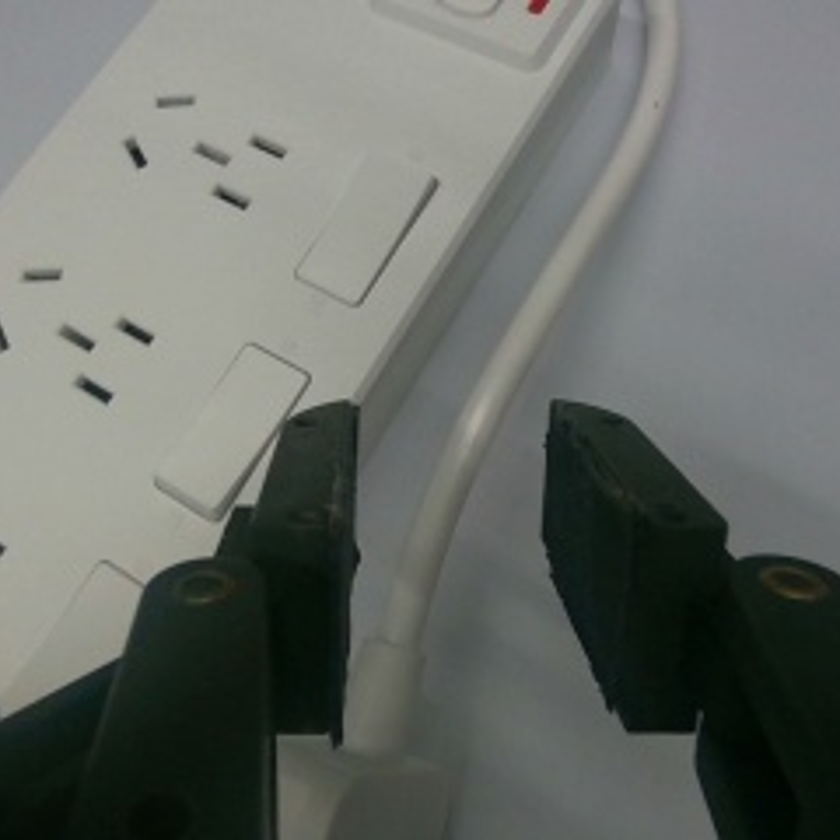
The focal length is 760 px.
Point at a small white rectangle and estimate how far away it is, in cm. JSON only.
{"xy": [253, 397], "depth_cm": 12.9}
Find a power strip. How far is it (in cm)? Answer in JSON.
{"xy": [211, 271], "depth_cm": 13.9}
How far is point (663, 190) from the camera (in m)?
0.16
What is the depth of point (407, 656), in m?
0.12
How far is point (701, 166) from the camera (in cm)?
16.1
